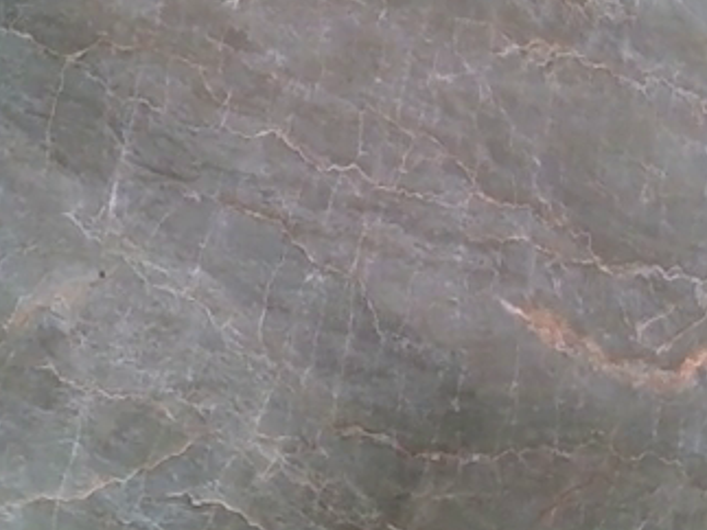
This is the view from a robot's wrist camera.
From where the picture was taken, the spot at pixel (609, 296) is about 31cm away.
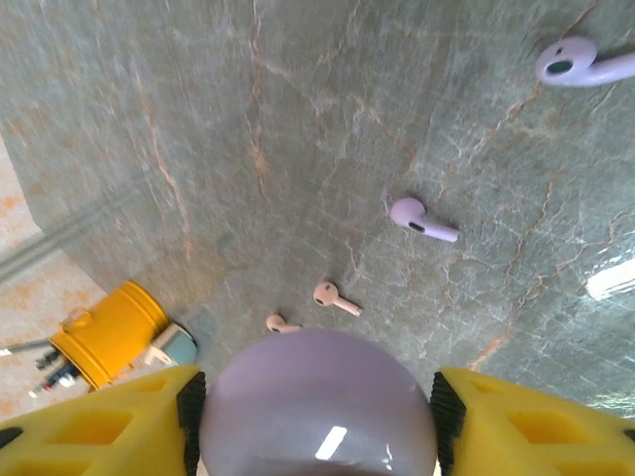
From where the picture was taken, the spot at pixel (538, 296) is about 18cm away.
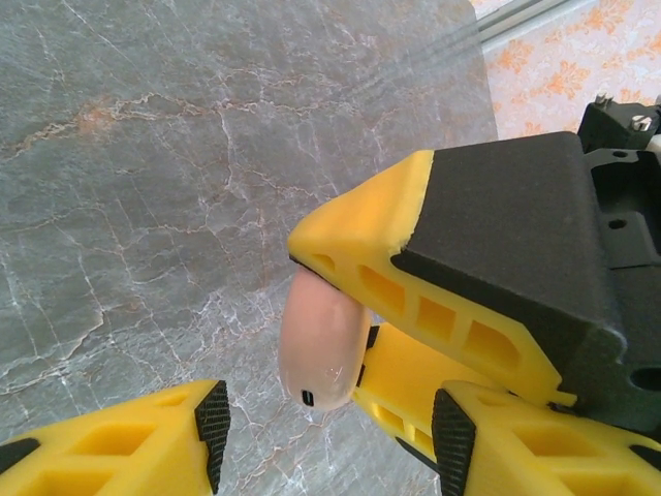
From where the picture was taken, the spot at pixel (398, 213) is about 8cm away.
